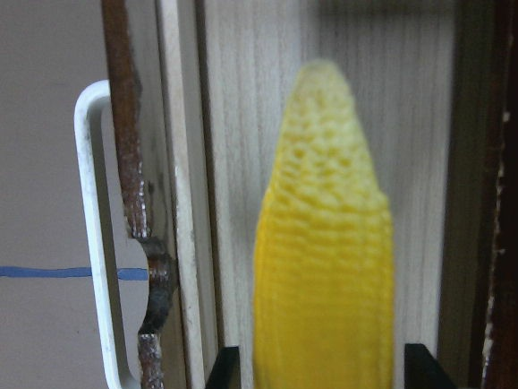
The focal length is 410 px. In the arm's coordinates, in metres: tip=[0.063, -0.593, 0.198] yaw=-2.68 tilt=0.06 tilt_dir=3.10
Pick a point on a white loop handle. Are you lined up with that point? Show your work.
White loop handle: pixel (95, 251)
Spot straight below the gripper: (320, 365)
Gap right in the picture ≈ -0.103 m
Gap up in the picture ≈ 0.037 m
Picture right, in the arm's axes = (cos(yaw), sin(yaw)) = (cos(-2.68), sin(-2.68)) = (-0.895, -0.445)
Picture up, in the arm's axes = (-sin(yaw), cos(yaw)) = (0.445, -0.895)
Move = gap right × picture right + gap up × picture up = -0.103 × (-0.895, -0.445) + 0.037 × (0.445, -0.895) = (0.109, 0.013) m
Goal = tip + move = (0.063, -0.593) + (0.109, 0.013) = (0.172, -0.580) m
Distance to move = √(0.109² + 0.013²) = 0.110 m
Lined up (within 0.02 m)? 0.110 ≥ 0.02, so no
